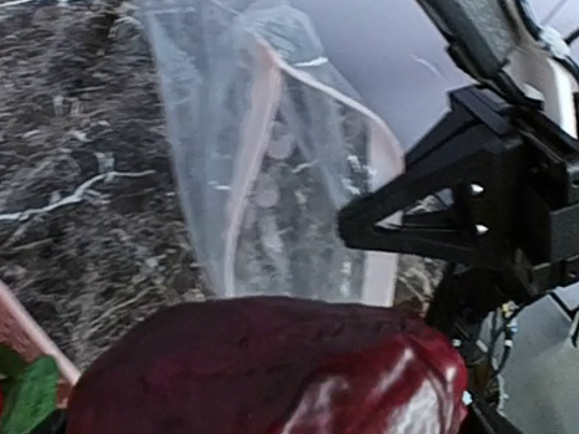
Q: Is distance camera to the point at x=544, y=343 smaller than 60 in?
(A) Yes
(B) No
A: A
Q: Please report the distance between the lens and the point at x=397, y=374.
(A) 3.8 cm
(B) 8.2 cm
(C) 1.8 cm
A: B
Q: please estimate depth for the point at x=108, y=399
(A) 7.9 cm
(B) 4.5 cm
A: A
